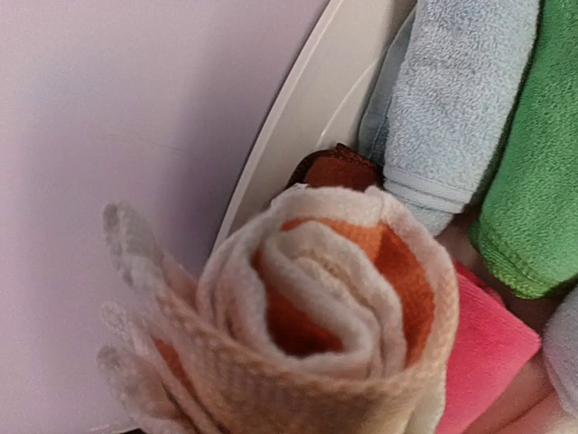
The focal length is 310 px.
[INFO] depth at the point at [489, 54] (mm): 100
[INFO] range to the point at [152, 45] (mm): 142
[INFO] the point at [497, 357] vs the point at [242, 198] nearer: point at [497, 357]
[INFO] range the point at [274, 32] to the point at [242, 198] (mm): 117
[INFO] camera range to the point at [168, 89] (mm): 162
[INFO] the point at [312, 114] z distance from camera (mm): 177
